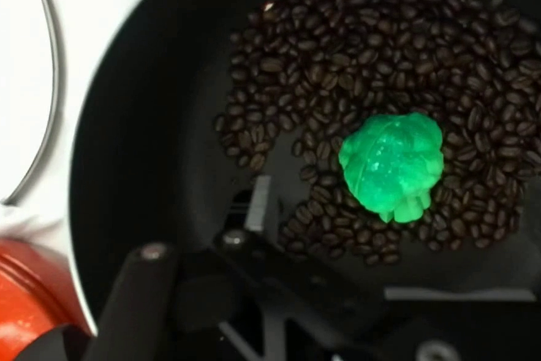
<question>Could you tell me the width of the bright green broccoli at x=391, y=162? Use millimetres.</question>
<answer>49 mm</answer>
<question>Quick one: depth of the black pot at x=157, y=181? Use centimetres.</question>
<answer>24.5 cm</answer>
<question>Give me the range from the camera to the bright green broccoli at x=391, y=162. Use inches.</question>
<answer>8.4 in</answer>
